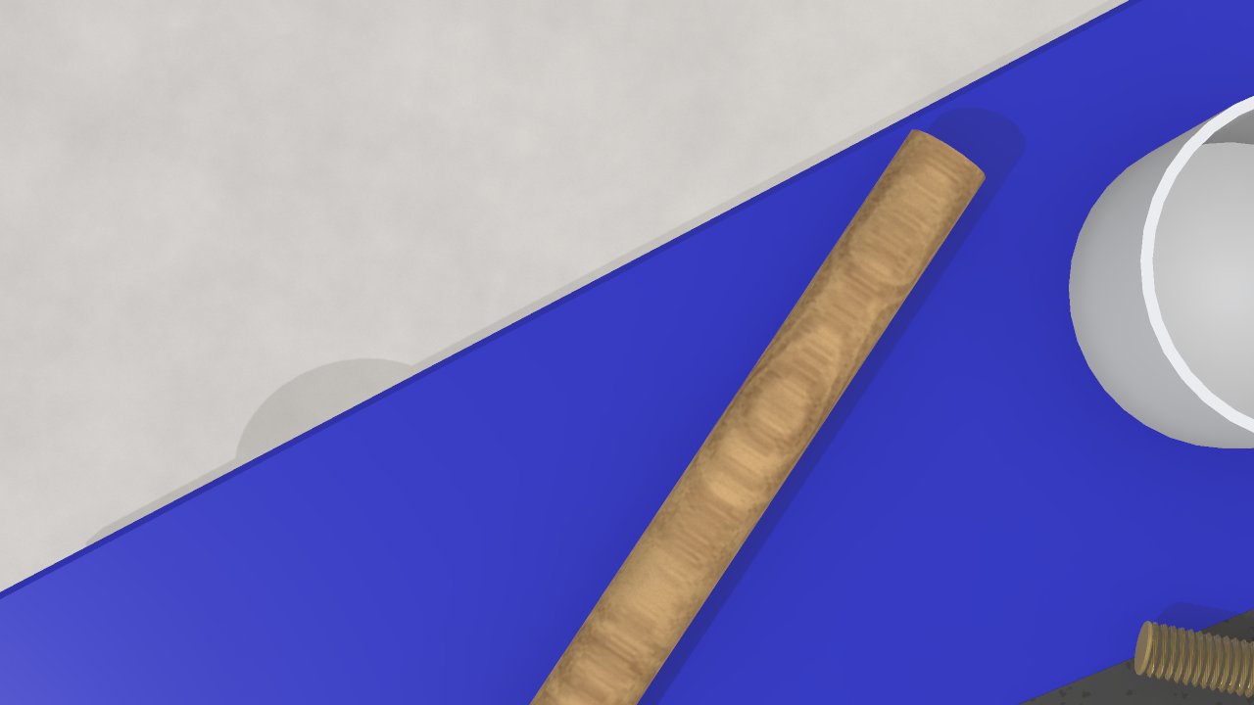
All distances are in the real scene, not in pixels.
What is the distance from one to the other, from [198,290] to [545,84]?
0.697 ft

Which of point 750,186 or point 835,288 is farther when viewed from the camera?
point 750,186

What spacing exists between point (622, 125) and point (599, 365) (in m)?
0.650

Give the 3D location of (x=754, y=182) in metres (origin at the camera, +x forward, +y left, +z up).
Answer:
(1.399, -0.067, 0.090)

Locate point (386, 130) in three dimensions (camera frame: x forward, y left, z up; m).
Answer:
(1.399, 0.127, 0.117)

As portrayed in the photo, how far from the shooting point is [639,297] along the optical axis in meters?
0.762

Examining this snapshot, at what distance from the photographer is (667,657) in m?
0.744

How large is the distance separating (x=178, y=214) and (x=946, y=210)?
0.735 metres

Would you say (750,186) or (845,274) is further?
(750,186)

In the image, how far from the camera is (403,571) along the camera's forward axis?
2.490ft

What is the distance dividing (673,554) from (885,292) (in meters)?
0.094

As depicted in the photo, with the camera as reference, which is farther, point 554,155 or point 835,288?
point 554,155

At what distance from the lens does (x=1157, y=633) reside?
741 mm

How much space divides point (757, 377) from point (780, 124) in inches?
26.50

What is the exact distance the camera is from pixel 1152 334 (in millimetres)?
660

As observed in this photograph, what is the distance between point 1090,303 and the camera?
2.391 ft

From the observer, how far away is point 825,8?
1.402 m

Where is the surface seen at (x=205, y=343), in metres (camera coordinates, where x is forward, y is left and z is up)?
(1.395, 0.222, 0.005)

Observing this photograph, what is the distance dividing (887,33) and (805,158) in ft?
0.259

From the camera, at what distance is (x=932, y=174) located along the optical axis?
2.419 ft

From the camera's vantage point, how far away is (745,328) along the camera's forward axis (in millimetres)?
762
